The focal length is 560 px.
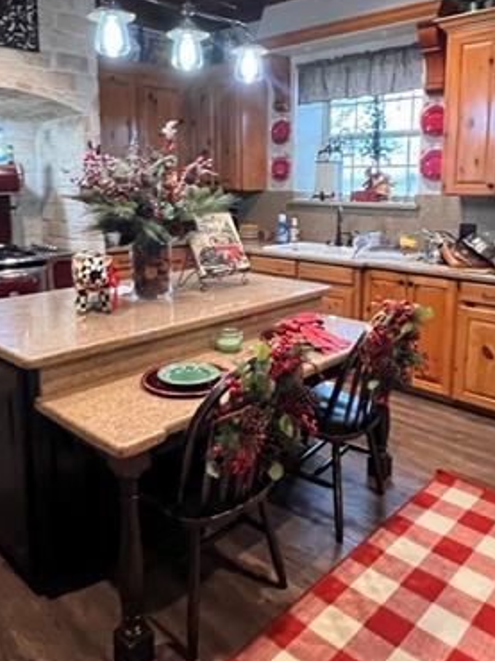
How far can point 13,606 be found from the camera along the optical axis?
84.6 inches

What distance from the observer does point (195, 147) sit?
17.2 ft

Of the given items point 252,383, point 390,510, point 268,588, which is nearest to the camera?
point 252,383

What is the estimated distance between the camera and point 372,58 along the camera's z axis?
167 inches

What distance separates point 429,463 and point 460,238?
1.57 metres

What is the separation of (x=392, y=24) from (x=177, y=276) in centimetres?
242

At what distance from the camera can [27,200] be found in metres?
4.74

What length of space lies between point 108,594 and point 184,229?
153 cm

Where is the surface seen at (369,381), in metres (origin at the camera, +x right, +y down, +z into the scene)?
(0.50, 0.19, 2.33)

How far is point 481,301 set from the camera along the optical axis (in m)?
3.41

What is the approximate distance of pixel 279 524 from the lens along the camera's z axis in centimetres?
263

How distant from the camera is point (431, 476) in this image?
2.98 m

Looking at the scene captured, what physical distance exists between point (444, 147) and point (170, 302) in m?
2.24

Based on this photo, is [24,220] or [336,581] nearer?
[336,581]

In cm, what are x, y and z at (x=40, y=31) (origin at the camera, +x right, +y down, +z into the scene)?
(-150, -218, 375)

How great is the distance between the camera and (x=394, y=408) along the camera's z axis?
12.4 feet

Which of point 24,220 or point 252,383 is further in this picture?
point 24,220

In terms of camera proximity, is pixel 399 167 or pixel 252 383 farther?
pixel 399 167

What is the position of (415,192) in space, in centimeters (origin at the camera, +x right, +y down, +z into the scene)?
(134, -113, 431)

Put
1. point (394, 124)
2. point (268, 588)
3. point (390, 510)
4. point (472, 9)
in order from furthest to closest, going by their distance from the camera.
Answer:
point (394, 124), point (472, 9), point (390, 510), point (268, 588)

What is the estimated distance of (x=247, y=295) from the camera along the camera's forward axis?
278 cm

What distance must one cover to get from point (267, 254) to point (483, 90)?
6.55ft

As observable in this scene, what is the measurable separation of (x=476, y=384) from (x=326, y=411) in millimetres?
1532
